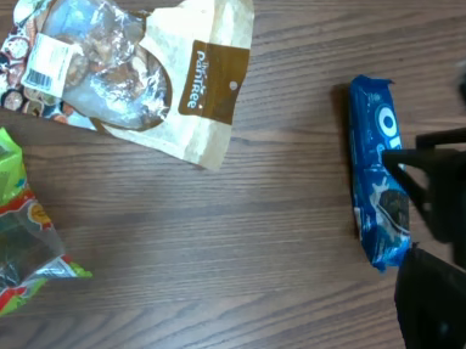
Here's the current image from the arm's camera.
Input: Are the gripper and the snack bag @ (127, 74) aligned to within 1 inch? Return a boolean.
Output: false
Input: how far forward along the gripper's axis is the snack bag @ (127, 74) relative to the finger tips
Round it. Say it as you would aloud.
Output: eleven inches
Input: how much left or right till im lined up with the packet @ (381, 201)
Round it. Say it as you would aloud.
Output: right by seven inches
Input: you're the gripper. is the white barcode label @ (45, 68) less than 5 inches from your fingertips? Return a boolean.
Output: false
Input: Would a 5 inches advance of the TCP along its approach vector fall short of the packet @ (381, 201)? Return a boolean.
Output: true
